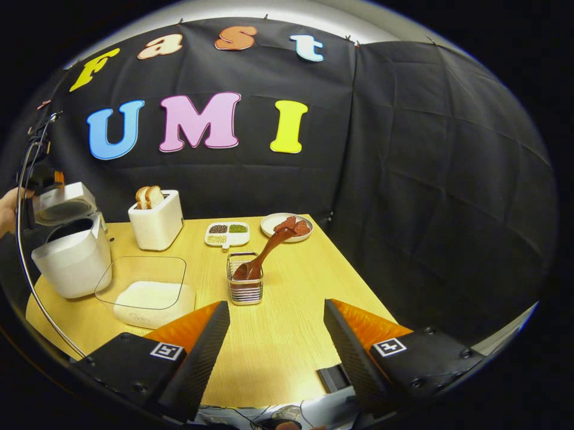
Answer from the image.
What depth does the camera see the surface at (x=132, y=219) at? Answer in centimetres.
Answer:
45.5 centimeters
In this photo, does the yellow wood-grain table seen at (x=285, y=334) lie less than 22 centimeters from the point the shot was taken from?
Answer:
no
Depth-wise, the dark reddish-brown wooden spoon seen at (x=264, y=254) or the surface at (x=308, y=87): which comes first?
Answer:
the dark reddish-brown wooden spoon seen at (x=264, y=254)
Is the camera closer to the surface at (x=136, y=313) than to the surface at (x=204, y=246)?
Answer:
yes
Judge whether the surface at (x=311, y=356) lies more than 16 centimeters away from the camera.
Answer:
yes
